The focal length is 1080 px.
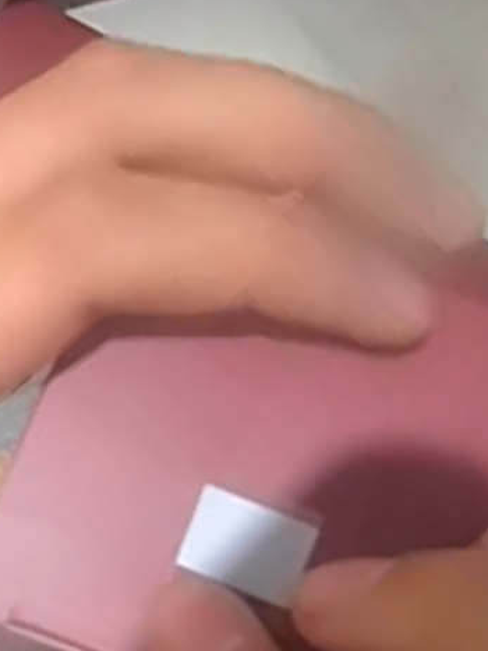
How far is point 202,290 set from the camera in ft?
0.381

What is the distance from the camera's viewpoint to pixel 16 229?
115 millimetres

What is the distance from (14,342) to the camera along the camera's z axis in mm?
115

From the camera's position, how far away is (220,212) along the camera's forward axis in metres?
0.116

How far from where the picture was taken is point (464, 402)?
0.432 ft

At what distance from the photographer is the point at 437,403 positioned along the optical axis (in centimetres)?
13.1

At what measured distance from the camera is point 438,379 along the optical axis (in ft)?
0.433
